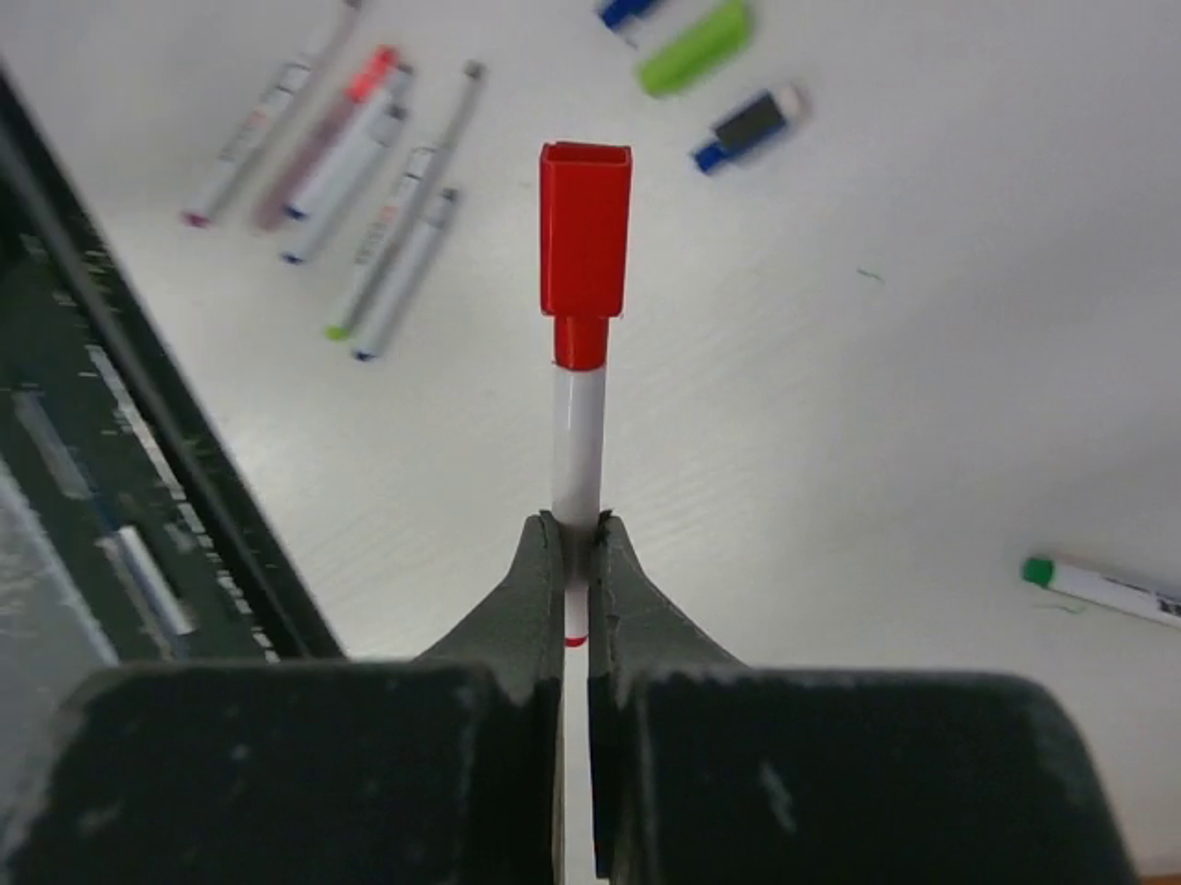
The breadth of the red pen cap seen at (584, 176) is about 1.2 centimeters.
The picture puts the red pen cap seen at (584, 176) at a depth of 10.0 centimeters.
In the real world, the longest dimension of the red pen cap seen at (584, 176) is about 3.4 centimeters.
